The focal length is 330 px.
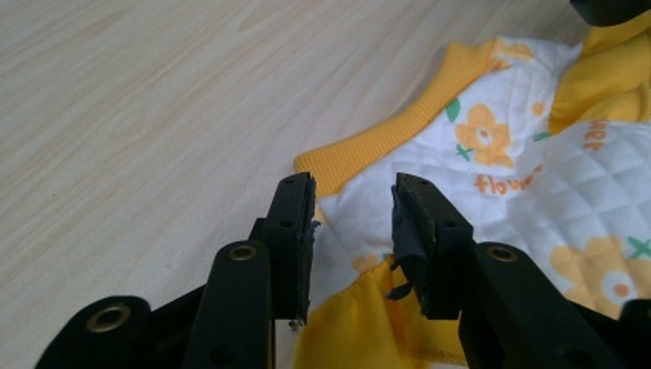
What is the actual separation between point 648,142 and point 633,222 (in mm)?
32

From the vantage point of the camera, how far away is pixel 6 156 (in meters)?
0.150

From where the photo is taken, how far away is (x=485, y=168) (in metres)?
0.133

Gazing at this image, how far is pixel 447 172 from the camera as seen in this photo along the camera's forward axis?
5.10 inches

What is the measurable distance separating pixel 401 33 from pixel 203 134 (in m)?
0.117

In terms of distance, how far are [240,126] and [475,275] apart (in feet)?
0.407

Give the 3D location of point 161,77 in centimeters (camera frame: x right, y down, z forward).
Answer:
(-8.2, -5.4, 16.7)

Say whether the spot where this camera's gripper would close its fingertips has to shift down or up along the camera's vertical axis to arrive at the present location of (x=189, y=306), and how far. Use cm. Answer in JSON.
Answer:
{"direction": "down", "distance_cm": 1.7}

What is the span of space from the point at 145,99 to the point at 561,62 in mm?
202

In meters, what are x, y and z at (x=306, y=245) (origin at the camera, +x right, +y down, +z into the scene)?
(-0.005, 0.015, 0.085)

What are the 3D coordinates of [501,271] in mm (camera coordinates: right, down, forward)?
(34, 17, 64)

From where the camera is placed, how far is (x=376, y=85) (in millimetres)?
169

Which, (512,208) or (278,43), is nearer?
(512,208)

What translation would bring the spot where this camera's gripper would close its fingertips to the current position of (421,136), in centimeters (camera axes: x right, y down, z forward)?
(3.0, -2.7, 2.4)

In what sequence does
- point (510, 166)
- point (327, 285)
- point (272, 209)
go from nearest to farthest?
1. point (272, 209)
2. point (327, 285)
3. point (510, 166)

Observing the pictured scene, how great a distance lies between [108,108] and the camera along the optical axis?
160 mm

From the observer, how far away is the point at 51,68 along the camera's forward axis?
6.58 inches

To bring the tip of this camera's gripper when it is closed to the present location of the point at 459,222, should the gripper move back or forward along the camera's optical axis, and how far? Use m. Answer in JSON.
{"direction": "back", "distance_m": 0.038}

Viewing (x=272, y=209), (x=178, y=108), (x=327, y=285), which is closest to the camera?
(x=272, y=209)

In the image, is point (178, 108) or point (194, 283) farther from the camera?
point (178, 108)

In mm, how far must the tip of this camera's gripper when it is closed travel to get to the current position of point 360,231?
13

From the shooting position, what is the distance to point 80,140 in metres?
0.154

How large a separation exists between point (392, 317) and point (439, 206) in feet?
0.132

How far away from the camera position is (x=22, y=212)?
0.142 m

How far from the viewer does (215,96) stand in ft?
0.539

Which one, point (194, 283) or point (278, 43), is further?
point (278, 43)

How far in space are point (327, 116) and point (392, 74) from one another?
42mm
